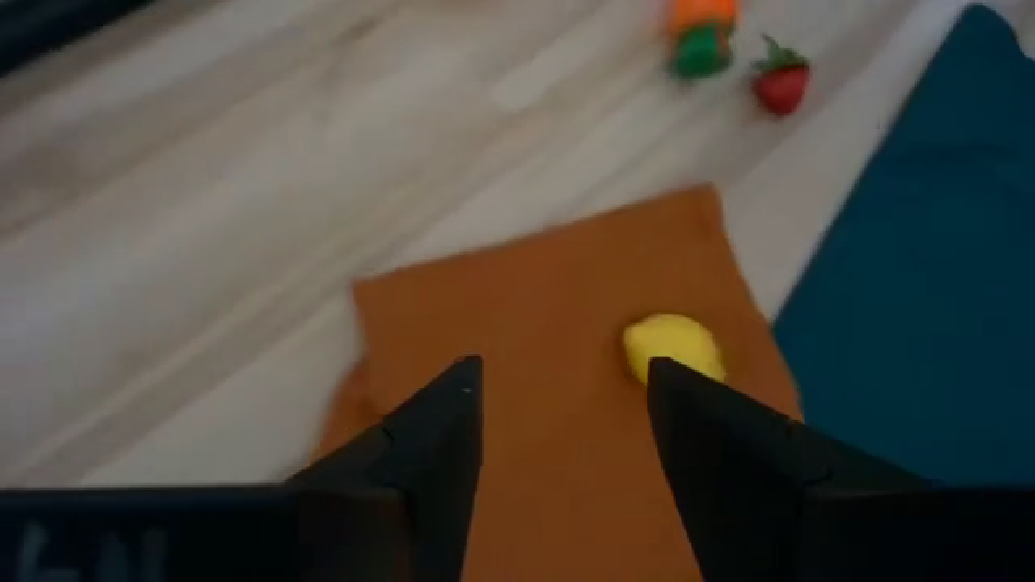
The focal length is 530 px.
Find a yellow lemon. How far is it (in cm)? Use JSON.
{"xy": [667, 337], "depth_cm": 27.9}
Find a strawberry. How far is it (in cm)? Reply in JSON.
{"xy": [781, 81], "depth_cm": 33.7}
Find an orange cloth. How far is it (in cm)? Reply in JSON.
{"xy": [529, 301], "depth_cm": 29.2}
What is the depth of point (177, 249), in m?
0.260
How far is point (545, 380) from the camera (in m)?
0.283
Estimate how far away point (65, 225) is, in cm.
25.1
